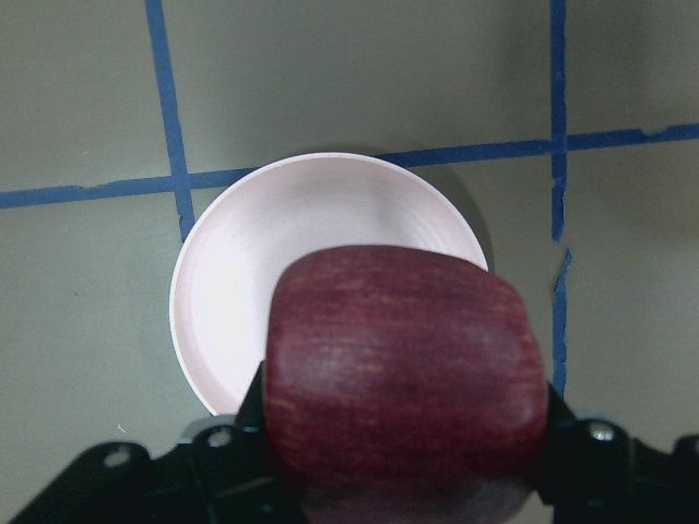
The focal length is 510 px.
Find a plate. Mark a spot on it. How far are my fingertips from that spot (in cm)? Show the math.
Where the fingertips would meet: pixel (395, 384), depth ≈ 15.9 cm
Plate: pixel (304, 204), depth ≈ 32.2 cm
Ahead = object depth - fingertip depth = 32.2 - 15.9 = 16.3 cm
Right of the fingertips ≈ -4.6 cm
Down from the fingertips ≈ -7.3 cm
Distance = √(ahead² + right² + down²) = √(16.3² + (-4.6)² + (-7.3)²) = 18.4 cm
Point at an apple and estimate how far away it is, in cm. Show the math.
Pixel: (406, 393)
Edge pixels: (264, 384), (546, 384)
Apparent span = 546 - 264 = 282 px
Real span ≈ 6.7 cm
Depth = focal length × real span / apparent span = 510 × 6.7 / 282 = 12.1 cm
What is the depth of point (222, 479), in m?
0.091
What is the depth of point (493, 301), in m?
0.124
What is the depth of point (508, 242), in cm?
33.9
